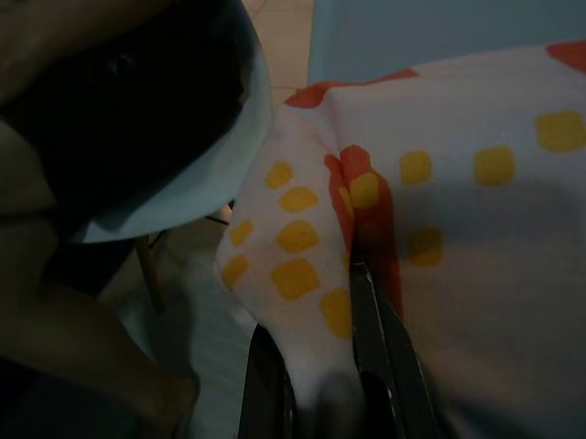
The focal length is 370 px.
[request] Say which is nearer to the lens: the point at (136, 422) or the point at (511, 159).
[reply] The point at (511, 159), it seems.
[request] Work out how far the point at (457, 217) is from the camera's viewpoint.
[reply] Looks like 8.4 cm.
[request] For the point at (113, 238) and the point at (37, 224), which is farther from the camera?
[reply] The point at (113, 238) is deeper.
[request] Distance, the point at (136, 422) to the point at (262, 168)?
[reply] I get 86.6 cm.
[request] How far does the camera sit from the point at (262, 168)?
[reply] Roughly 9.9 cm from the viewpoint.
[request] What depth does the camera see the point at (460, 417) at?
[reply] The depth is 7.1 cm.
